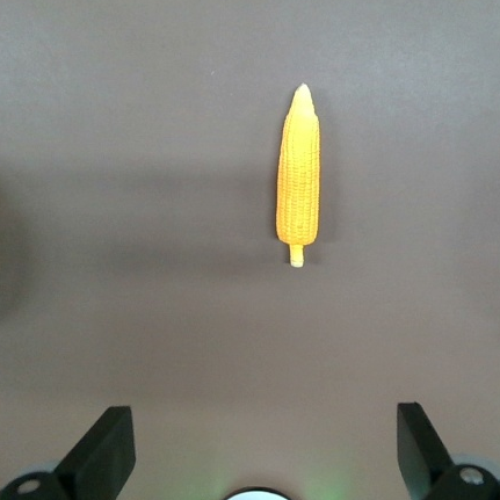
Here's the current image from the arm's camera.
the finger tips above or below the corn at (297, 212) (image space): below
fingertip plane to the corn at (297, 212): 364mm
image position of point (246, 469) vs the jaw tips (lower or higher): lower
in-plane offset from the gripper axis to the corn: right: 16mm, then up: 57mm
